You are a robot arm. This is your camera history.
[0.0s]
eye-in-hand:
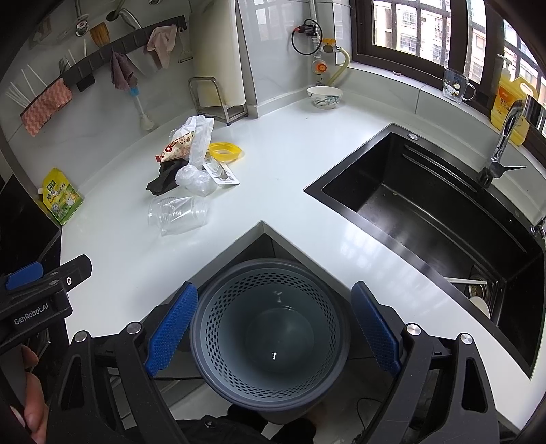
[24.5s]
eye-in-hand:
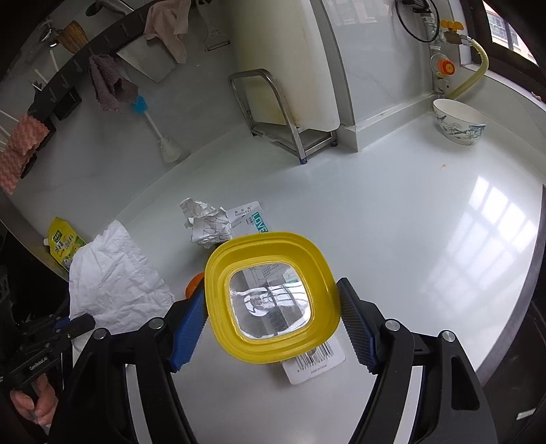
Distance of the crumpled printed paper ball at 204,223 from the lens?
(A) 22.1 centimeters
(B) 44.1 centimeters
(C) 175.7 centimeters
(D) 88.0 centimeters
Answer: A
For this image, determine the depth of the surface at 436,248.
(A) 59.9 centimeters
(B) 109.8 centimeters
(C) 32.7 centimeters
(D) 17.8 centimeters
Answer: D
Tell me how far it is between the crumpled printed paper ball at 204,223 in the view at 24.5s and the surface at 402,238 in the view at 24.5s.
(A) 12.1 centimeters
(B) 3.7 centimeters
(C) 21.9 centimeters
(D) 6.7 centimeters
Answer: C
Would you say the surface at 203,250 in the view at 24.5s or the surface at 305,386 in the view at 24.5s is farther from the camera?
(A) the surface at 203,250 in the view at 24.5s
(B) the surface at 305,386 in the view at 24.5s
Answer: A
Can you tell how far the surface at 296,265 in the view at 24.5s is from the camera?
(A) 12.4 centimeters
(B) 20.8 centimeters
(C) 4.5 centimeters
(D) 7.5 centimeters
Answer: A
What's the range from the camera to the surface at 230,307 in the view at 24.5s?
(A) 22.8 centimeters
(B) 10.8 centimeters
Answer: B
